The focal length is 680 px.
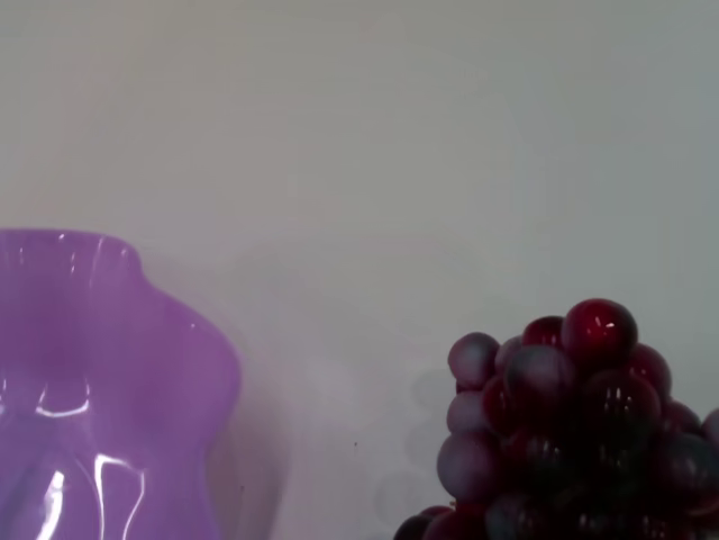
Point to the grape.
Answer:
(556, 432)

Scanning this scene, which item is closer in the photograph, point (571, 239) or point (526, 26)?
point (571, 239)

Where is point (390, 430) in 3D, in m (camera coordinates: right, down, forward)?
(0.008, 0.058, 0.247)

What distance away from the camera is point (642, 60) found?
36.6 cm

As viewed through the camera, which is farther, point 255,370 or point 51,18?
point 51,18

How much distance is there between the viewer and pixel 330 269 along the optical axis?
0.994 ft

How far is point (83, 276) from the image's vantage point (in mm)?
255

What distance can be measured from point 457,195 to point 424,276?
0.168 feet

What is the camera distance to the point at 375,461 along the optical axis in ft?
0.789

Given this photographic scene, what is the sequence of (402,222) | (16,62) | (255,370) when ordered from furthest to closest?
(16,62) → (402,222) → (255,370)

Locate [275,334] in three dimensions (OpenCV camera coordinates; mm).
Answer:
(-38, 26, 284)

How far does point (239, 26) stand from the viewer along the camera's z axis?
453 millimetres

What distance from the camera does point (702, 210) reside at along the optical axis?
0.958 feet

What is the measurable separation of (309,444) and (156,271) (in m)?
0.122

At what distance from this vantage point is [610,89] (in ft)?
1.164

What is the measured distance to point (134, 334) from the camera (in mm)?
247

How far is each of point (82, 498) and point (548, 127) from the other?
265 millimetres

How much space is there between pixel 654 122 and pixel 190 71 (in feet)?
0.892
